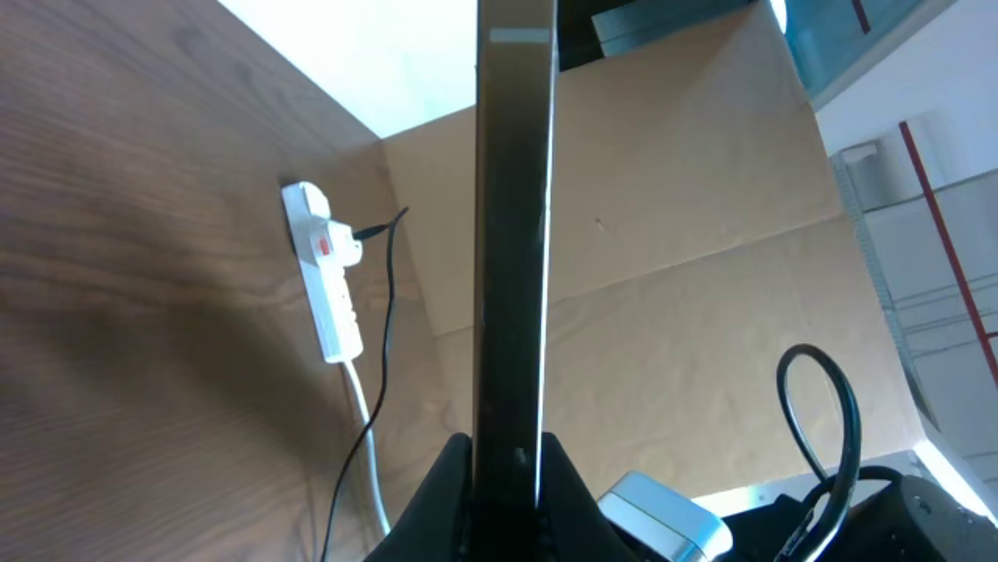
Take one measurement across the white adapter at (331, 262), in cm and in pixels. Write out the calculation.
Physical size ≈ 20.5 cm
Endpoints: (311, 182), (356, 356)
Size in the image = √((356 - 311)² + (356 - 182)²) = 180 px
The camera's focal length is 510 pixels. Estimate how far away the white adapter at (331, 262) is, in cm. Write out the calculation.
Distance from the camera = focal length × physical size / size in the image = 510 × 20.5 / 180 = 58.1 cm
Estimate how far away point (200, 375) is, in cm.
37.2
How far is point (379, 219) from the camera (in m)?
0.874
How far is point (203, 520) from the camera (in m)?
0.337
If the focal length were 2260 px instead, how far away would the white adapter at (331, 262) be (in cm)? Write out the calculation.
Distance from the camera = focal length × physical size / size in the image = 2260 × 20.5 / 180 = 257.4 cm
